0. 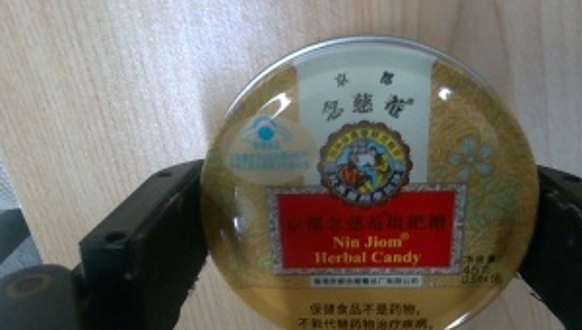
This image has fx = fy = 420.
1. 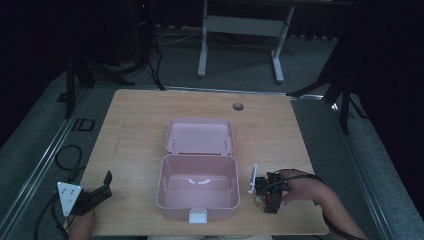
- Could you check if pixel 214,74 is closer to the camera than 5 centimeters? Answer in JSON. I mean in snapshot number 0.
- {"answer": false}
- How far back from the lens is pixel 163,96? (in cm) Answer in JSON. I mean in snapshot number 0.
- {"answer_cm": 10.7}
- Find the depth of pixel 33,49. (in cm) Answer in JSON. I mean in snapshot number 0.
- {"answer_cm": 10.8}
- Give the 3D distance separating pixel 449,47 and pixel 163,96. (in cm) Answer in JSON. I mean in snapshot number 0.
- {"answer_cm": 7.0}
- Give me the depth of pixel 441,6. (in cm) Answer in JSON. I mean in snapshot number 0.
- {"answer_cm": 9.2}
